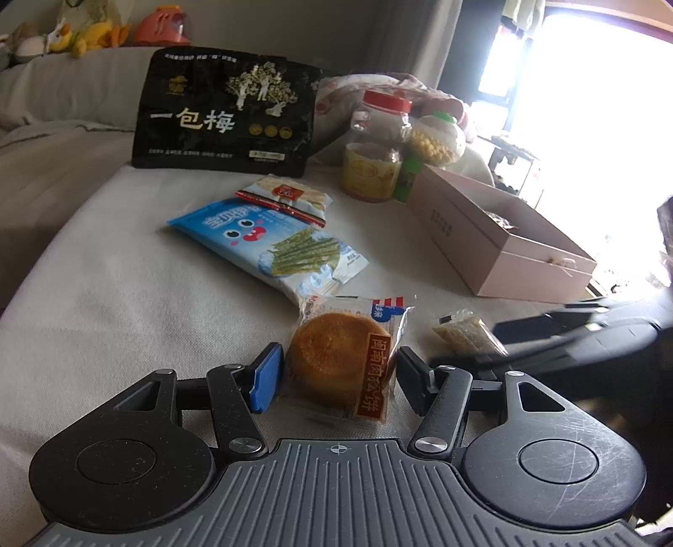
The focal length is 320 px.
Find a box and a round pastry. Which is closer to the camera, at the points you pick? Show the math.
Box: at (536, 264), depth: about 27.2 cm
Round pastry: at (328, 348), depth: about 14.0 cm
Compare the depths: 14.0 < 27.2
Answer: round pastry
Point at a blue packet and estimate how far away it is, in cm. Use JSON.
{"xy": [295, 257], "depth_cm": 22.4}
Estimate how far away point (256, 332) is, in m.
0.18
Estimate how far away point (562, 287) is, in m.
0.31
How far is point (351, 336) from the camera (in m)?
0.14
